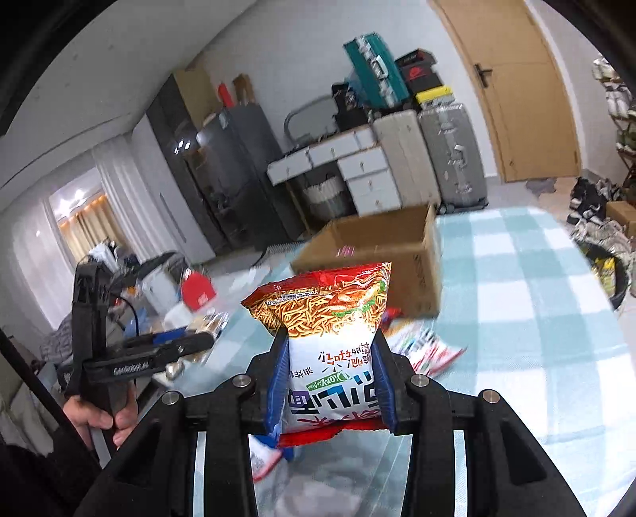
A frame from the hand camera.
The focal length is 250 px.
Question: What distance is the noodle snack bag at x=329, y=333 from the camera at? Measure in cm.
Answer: ~10.8 cm

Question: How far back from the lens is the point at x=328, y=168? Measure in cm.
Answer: ~203.6 cm

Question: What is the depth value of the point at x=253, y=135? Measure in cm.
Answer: ~203.5 cm

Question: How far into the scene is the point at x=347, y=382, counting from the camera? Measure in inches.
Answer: ~3.9 in

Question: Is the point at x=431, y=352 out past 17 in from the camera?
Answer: no

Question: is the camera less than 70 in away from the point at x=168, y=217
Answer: no

